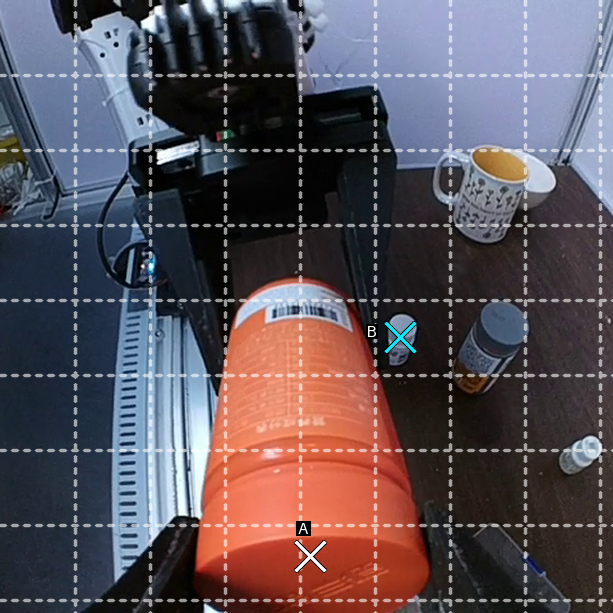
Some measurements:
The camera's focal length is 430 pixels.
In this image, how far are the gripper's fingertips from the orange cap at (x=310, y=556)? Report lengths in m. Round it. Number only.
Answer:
0.03
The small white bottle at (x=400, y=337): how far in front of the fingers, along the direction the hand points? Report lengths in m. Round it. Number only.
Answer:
0.32
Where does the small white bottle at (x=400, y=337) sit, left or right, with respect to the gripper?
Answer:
right
